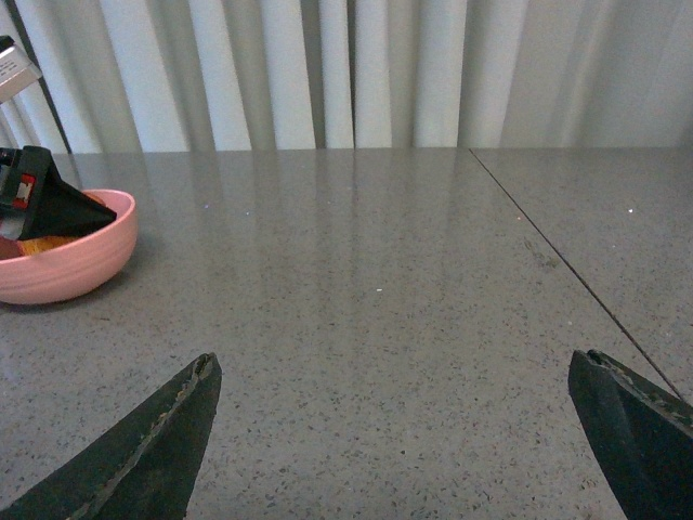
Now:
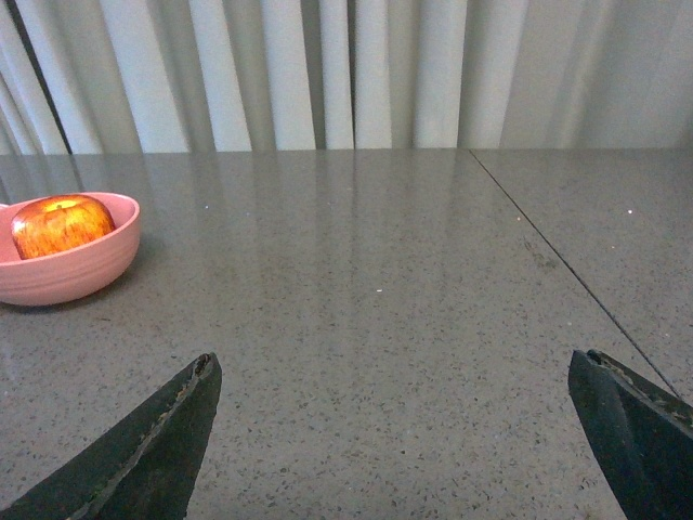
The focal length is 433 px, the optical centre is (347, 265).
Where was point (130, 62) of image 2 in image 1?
[129, 61]
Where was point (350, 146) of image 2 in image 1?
[350, 145]
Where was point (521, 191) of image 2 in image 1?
[521, 190]
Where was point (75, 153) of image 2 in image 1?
[74, 152]
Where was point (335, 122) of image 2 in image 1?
[335, 122]
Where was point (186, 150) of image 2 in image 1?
[186, 149]
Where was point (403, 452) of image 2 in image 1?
[403, 452]
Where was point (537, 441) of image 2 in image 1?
[538, 441]
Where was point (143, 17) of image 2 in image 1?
[142, 16]
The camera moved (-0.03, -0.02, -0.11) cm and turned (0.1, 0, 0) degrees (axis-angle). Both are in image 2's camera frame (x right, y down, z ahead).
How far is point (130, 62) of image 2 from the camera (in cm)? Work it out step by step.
In image 1: (129, 61)
Lens distortion: small
With the camera's turn undone = (129, 61) rotated by (-0.1, 0, 0) degrees = (129, 62)
Shift in x = 129 - 130 = -1 px, too small to triangulate
Depth ~ 63.8 cm
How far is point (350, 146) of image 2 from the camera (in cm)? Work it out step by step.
In image 1: (350, 145)
Lens distortion: small
With the camera's turn undone = (350, 145) rotated by (-0.1, 0, 0) degrees = (350, 146)
Shift in x = 350 - 350 = 0 px, too small to triangulate
Depth ~ 71.9 cm
